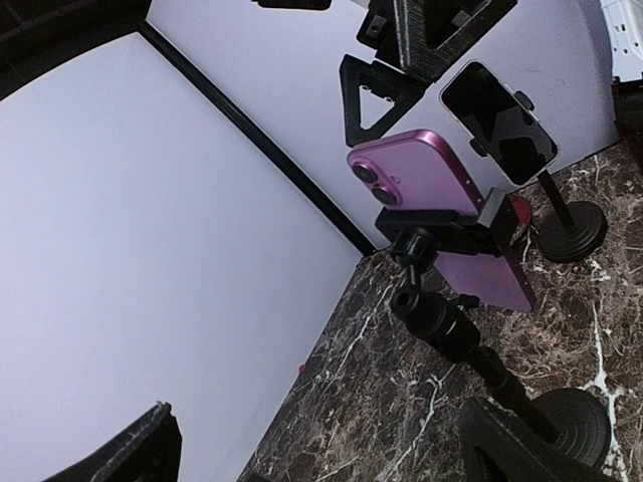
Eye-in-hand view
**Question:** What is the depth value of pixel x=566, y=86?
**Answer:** ~0.464m

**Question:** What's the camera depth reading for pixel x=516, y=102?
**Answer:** ~0.315m

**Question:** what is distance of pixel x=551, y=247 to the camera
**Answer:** ~0.406m

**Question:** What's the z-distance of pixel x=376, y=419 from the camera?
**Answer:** ~0.454m

